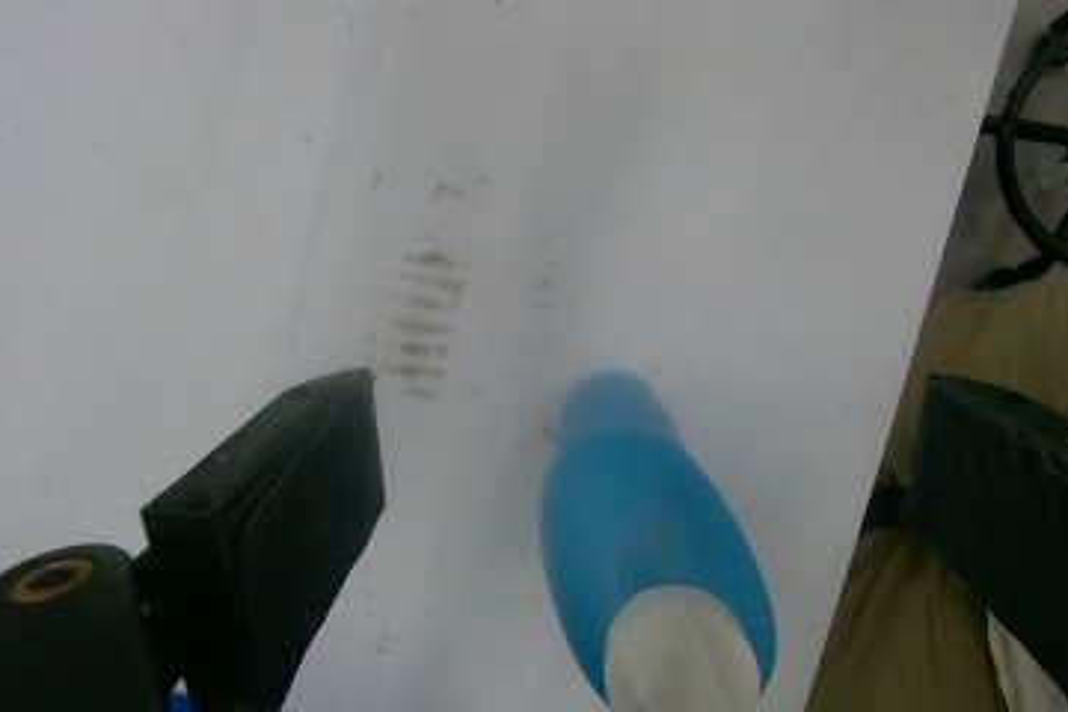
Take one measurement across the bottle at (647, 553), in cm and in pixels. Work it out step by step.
Actual span ~ 5.1 cm
Endpoints: (552, 594), (732, 518)
Span in the image = sqrt((732 - 552)**2 + (594 - 518)**2) = 195 px
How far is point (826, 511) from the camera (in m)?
0.324
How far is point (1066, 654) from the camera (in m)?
0.070
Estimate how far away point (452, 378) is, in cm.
32.1
